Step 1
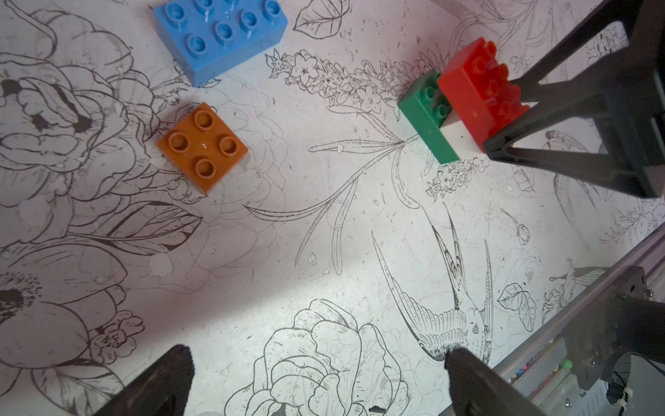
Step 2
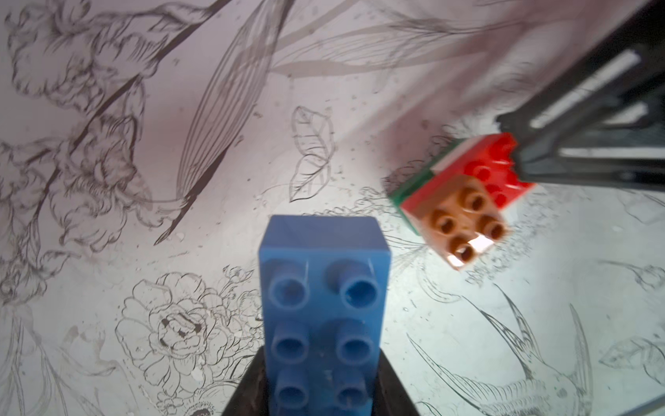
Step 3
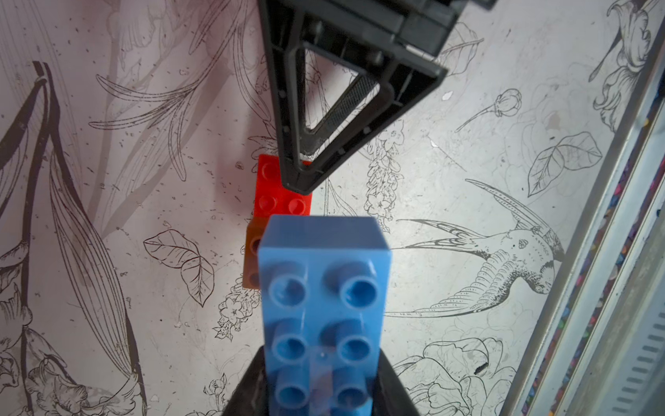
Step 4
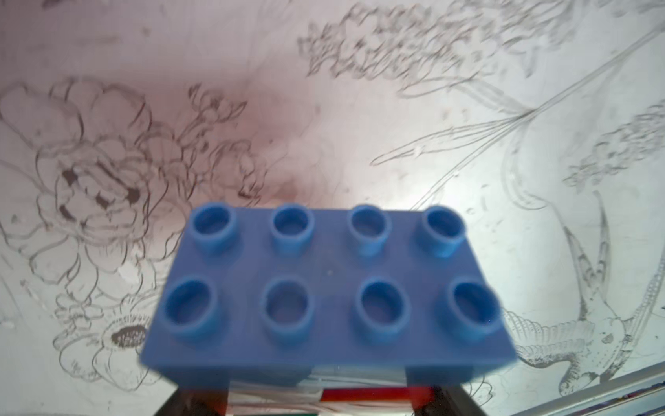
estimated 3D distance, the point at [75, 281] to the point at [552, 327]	0.299 m
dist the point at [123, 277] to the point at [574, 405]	0.334 m
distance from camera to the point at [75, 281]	0.141 m
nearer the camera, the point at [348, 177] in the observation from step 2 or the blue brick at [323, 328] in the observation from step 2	The blue brick at [323, 328] in the observation from step 2
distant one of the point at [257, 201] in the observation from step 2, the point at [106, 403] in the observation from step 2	The point at [106, 403] in the observation from step 2
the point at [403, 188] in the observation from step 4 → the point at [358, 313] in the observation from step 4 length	0.106 m
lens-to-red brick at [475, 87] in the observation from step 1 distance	0.172 m
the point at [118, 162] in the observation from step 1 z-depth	0.133 m
